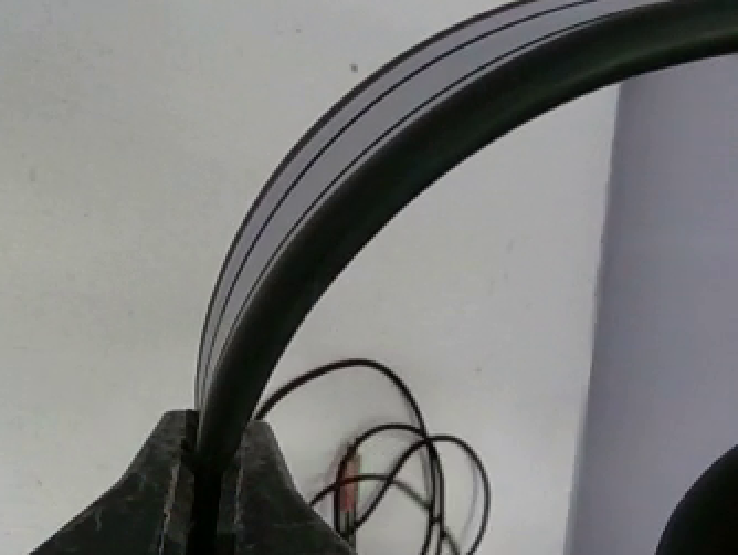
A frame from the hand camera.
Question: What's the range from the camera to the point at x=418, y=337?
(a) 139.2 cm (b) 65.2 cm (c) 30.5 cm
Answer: b

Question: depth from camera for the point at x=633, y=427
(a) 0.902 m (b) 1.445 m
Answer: a

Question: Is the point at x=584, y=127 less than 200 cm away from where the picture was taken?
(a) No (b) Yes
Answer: b

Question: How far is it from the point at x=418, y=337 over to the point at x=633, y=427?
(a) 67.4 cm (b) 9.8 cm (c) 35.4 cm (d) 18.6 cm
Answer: c

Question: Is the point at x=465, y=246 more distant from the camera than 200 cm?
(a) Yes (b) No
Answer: b

